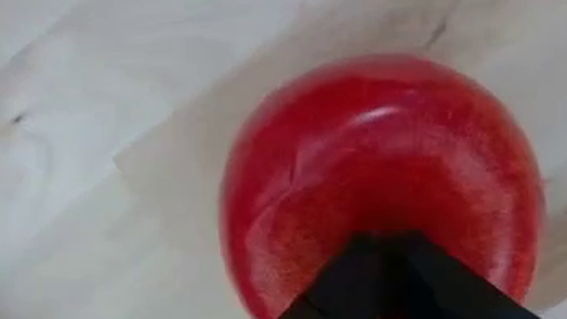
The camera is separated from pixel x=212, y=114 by 17 centimetres.
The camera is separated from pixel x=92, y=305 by 20 centimetres.
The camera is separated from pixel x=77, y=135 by 18 centimetres.
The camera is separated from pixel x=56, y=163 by 18 centimetres.
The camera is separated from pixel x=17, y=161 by 19 centimetres.
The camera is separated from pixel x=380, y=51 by 16 centimetres.
